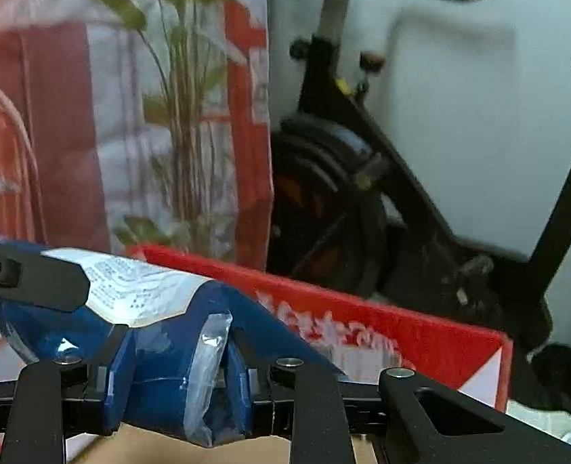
Where along the depth axis is the point at (101, 108), counting from the camera, in millimetres? No need to be exact. 734
I'd like to know which is nearer the camera: the point at (99, 236) or the point at (267, 143). point at (99, 236)
What's the range from the camera to the point at (234, 37), in millimetres? No need to be exact. 895
How distant is the point at (234, 37) from the point at (101, 108), in millimetres? No need to be exact. 304
